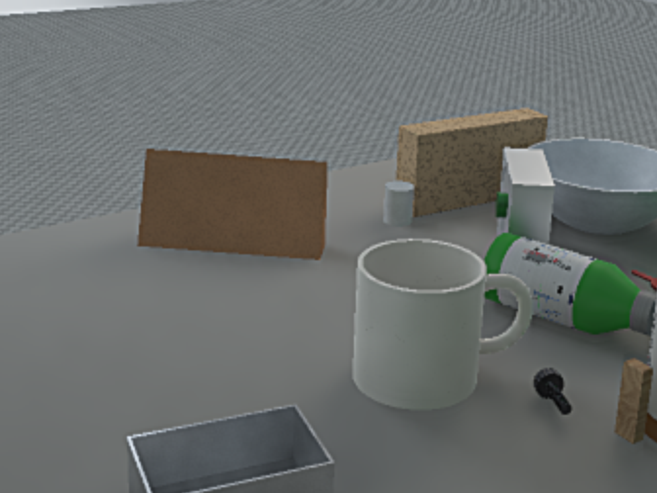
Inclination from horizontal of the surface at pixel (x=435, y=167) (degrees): 90
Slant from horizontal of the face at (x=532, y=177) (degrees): 2
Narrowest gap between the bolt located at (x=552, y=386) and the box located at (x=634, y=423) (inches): 1.1
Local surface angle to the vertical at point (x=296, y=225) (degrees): 22
